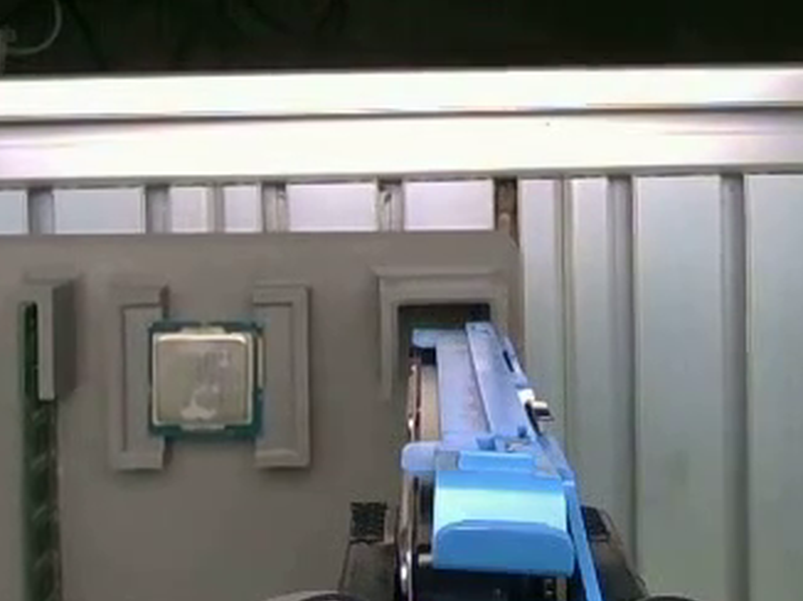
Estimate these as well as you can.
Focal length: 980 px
Prompt: Please work out how wide the square processor chip is.
Response: 36 millimetres.

Prompt: need distance the square processor chip at pixel (203, 380) to the memory stick at pixel (38, 476)
Response: 61 millimetres.

Prompt: Give me the depth of the memory stick.
Response: 310 millimetres.

